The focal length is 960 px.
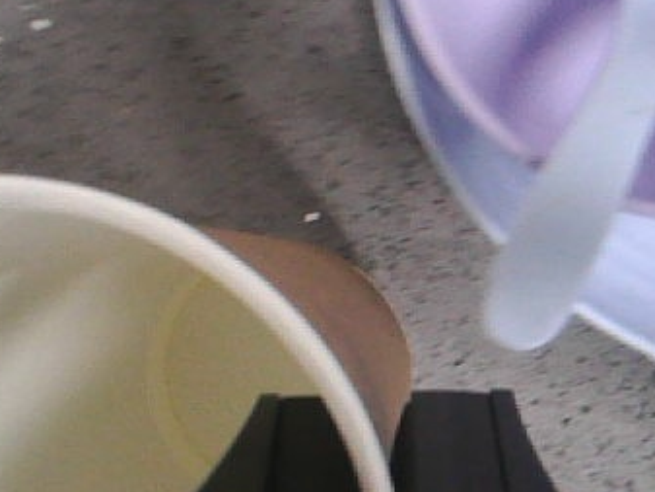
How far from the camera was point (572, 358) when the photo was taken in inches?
9.78

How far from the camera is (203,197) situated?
10.48 inches

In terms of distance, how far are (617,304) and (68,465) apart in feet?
0.420

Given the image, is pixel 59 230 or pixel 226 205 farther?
pixel 226 205

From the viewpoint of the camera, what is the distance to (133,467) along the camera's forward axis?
0.621 feet

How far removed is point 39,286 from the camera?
0.517 ft

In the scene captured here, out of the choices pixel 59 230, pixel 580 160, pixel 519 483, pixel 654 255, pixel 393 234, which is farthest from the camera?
pixel 393 234

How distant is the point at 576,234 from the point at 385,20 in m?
0.079

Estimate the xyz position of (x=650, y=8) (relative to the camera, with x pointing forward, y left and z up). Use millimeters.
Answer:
(216, -74, 54)

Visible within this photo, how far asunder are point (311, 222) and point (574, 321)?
0.244 feet

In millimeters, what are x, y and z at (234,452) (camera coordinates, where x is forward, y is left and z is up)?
(99, 9, -21)

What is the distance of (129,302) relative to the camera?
183 mm

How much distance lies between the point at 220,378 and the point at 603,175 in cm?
8.7

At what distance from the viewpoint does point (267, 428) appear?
105mm

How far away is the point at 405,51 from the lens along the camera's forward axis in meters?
0.228

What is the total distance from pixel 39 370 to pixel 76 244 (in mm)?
41

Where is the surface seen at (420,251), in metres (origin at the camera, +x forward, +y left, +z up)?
(0.256, -0.025, -0.002)

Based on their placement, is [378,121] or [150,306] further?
[378,121]

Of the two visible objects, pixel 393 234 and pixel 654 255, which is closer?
pixel 654 255

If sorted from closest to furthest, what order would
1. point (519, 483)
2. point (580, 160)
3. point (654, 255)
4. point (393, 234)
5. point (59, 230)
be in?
1. point (519, 483)
2. point (59, 230)
3. point (580, 160)
4. point (654, 255)
5. point (393, 234)

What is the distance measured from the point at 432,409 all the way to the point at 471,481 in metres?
0.012

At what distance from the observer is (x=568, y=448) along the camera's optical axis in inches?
9.74

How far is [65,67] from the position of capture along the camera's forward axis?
0.275 meters
